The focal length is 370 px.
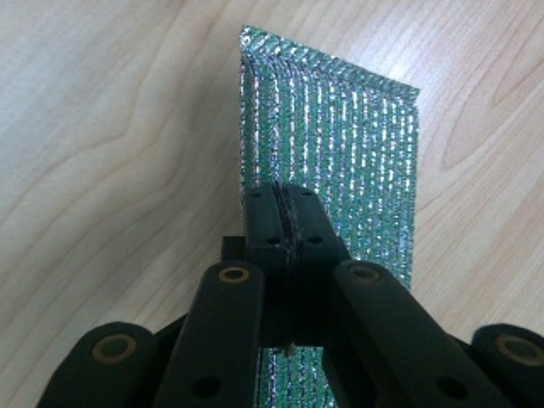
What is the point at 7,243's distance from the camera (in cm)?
12.8

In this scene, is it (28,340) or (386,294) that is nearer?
(386,294)

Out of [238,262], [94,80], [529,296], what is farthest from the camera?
[529,296]

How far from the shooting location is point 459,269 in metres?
0.187

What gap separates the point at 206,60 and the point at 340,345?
114 mm

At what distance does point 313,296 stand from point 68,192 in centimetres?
10.1

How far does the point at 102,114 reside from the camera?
5.22 inches

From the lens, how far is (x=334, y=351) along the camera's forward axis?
0.077 metres

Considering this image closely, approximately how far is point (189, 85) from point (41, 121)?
0.182ft

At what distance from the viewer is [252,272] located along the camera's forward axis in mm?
75

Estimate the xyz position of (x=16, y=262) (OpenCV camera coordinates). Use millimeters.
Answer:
(-95, 22, 129)

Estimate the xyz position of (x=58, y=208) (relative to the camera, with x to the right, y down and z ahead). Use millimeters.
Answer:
(-80, 2, 131)

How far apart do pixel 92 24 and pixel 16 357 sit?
12.8 cm

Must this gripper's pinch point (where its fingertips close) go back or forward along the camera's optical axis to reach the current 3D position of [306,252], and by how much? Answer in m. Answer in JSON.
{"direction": "back", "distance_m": 0.032}

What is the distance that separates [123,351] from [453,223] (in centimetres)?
16.7

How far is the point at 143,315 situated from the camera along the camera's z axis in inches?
5.70

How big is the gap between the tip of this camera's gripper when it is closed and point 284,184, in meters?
0.017

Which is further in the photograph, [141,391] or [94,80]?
[94,80]

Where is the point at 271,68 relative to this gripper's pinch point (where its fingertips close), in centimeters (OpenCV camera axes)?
(-0.1, -5.2, 0.8)

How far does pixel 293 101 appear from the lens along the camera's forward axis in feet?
0.416

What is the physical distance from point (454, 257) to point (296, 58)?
0.407ft

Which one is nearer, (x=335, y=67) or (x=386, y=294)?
(x=386, y=294)

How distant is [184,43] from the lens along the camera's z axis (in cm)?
13.8

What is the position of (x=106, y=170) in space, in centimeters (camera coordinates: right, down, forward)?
(-6.3, -1.3, 13.5)

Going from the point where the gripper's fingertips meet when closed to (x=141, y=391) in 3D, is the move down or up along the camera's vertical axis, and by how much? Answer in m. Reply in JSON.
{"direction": "down", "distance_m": 0.020}

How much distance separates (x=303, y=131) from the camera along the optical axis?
13.0 cm

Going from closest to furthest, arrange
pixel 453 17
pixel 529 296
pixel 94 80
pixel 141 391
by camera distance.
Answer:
pixel 141 391, pixel 94 80, pixel 453 17, pixel 529 296
